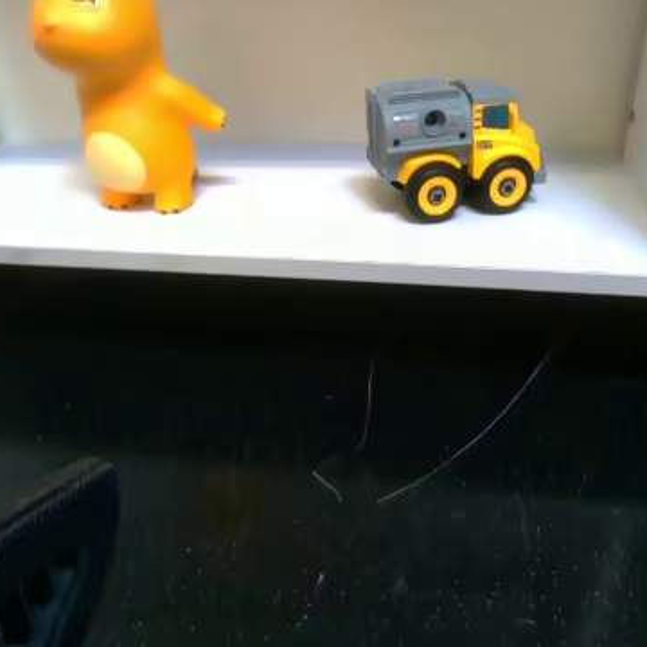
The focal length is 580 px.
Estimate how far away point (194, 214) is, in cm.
36.2
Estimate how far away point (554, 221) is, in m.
0.33
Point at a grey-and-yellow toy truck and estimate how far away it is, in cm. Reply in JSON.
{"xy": [448, 132], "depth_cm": 31.3}
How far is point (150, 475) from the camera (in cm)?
30.5
